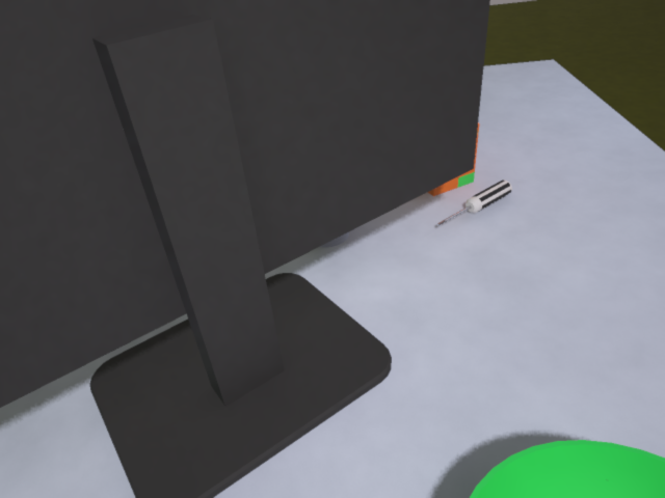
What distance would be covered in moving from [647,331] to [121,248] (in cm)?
41.8

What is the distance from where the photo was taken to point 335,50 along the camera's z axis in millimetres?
334

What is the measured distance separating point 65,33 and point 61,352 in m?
0.189

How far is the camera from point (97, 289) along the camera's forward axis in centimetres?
30.2

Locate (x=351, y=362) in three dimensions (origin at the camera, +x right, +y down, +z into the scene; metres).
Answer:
(0.015, 0.093, 0.410)

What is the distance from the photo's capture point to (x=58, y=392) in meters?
0.417

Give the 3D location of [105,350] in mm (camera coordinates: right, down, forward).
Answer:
(-152, 68, 324)

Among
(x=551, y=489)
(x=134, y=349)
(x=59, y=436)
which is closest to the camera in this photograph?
(x=551, y=489)

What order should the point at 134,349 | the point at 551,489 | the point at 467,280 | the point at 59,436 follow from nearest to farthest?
the point at 551,489
the point at 59,436
the point at 134,349
the point at 467,280

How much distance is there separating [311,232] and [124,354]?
0.205 meters

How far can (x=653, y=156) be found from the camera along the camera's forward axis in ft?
2.187

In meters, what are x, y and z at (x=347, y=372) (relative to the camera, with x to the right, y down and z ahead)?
(0.012, 0.100, 0.402)

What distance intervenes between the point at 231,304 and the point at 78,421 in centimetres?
17.8

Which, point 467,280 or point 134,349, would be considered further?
point 467,280

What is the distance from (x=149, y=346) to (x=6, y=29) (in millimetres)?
292

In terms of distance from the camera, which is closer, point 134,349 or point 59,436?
point 59,436

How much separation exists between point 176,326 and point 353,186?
0.213 metres

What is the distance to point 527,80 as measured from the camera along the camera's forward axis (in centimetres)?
93.2

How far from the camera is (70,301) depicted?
11.58 inches

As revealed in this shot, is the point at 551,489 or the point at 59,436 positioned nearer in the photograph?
the point at 551,489

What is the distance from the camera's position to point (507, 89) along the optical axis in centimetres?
90.3

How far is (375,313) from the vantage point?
468 mm

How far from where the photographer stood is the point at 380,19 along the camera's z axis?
34.6 cm
